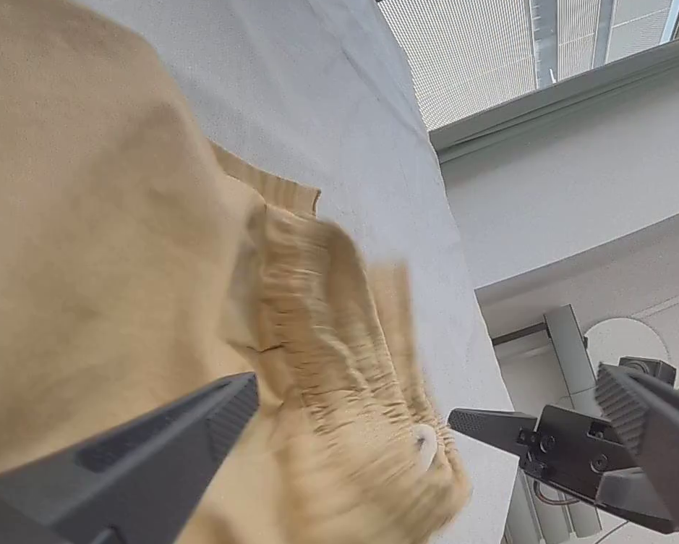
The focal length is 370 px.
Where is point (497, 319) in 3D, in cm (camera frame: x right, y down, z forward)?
(102.2, 34.2, 235.8)

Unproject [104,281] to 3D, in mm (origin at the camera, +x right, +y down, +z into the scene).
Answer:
(-84, 6, 128)

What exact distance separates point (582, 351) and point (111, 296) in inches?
92.41

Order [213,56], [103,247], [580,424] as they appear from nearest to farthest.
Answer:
[103,247], [580,424], [213,56]

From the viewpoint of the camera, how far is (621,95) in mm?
1468

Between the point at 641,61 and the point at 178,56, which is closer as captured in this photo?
the point at 178,56

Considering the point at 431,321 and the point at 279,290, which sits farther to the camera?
the point at 431,321

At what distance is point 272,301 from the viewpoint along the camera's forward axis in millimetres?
202

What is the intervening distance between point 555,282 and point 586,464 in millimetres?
2358

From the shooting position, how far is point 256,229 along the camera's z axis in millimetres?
195

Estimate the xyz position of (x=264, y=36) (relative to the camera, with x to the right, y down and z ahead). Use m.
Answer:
(-0.075, -0.203, 0.293)

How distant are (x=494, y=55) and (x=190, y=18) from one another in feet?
5.410

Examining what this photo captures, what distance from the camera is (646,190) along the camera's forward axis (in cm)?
144.8

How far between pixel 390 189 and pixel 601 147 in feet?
5.615

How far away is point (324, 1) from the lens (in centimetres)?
49.1

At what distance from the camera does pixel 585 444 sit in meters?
0.186

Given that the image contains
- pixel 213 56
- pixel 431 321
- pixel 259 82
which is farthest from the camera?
pixel 431 321

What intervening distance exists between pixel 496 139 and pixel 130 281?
6.582 ft

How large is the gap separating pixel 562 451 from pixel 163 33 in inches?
13.43

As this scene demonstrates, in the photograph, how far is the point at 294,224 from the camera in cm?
20.8

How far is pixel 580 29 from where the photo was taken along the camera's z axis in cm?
126.0

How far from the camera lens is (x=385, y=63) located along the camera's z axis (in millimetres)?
829

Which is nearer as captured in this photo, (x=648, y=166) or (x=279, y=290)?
(x=279, y=290)
